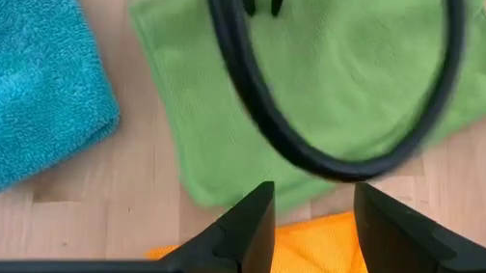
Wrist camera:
- How far to the side of the end effector does the teal towel at [48, 101] lie in inches? Reply in plain English.
- 6.3 inches to the left to line up with the teal towel at [48, 101].
- Along the hand's own axes, what displacement gets it to the green towel at [348, 48] in inches? Reply in plain English.
- To get to the green towel at [348, 48]: 1.4 inches to the right, 1.7 inches up and 6.6 inches forward.
- How far ahead along the tool axis is the teal towel at [48, 101] from the TCP in inches? Tell me briefly.
- Something like 3.7 inches.
